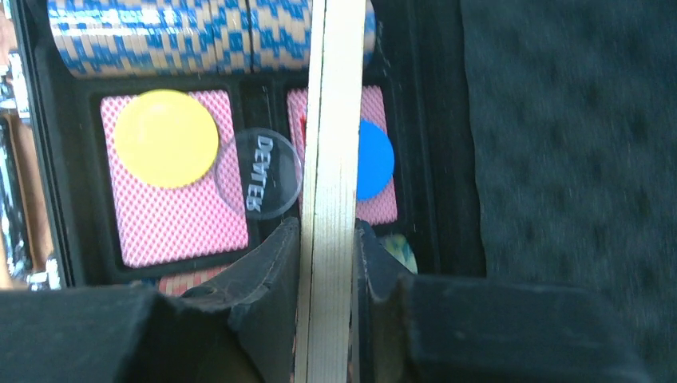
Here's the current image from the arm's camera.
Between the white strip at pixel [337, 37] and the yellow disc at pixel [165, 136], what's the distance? approximately 10.5 cm
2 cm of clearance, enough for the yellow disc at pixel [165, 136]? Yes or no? no
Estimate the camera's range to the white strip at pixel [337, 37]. approximately 12.7 cm
